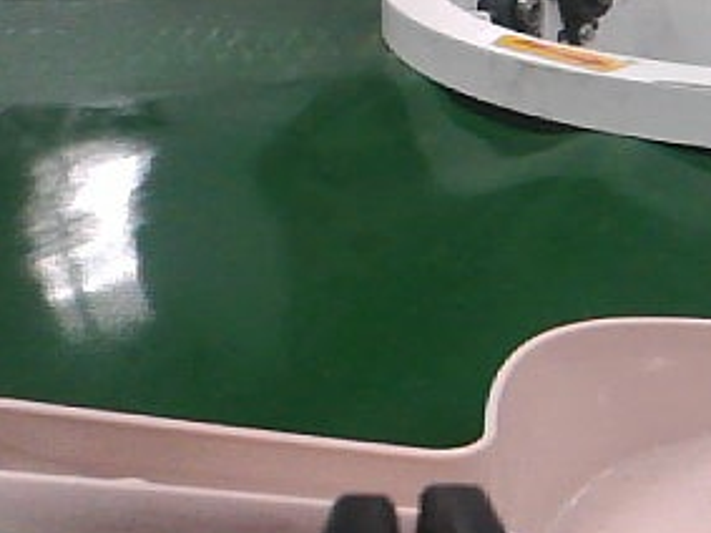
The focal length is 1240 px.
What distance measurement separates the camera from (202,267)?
54.7 centimetres

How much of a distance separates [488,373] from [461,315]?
0.154 ft

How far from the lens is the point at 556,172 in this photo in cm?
63.0

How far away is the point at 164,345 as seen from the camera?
48.6cm

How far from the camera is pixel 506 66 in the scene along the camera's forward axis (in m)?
0.694

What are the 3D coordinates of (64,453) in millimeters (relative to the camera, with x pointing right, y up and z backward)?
(-59, -38, -255)

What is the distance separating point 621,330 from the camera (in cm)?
37.4

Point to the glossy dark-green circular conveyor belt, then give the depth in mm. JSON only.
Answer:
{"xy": [84, 232], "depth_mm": 587}

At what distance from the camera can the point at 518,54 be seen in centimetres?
68.9

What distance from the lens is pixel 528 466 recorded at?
13.80 inches

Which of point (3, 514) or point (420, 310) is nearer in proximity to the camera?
point (3, 514)

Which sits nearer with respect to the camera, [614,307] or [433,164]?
[614,307]

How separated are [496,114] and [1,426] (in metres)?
0.502

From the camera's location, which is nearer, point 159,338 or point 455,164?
point 159,338

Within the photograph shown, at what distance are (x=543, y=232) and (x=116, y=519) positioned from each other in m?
0.351

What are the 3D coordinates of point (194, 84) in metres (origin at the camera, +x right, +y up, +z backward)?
(-0.103, 0.116, -0.793)

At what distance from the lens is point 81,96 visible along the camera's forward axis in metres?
0.774

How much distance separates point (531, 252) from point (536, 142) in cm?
13.6
